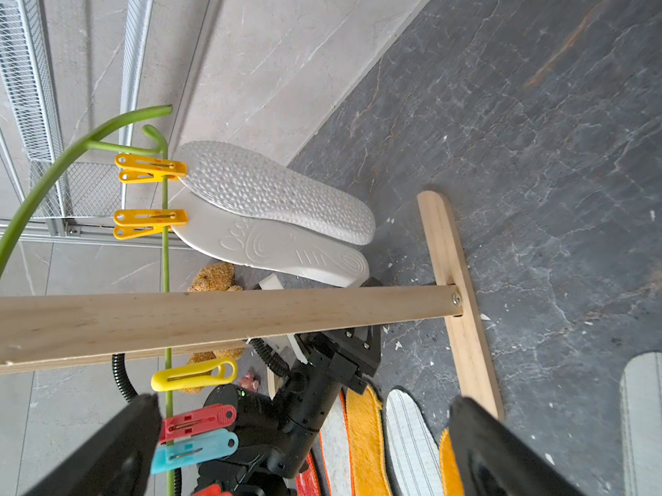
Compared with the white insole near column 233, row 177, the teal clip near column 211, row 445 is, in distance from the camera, closer.
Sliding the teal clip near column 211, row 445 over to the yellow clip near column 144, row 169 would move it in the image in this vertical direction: up.
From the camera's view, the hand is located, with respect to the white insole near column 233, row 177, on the right.
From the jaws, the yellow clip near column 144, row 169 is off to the left as seen in the photo.
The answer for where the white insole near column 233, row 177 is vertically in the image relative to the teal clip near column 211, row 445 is up.
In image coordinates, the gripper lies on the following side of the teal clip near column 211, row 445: right.
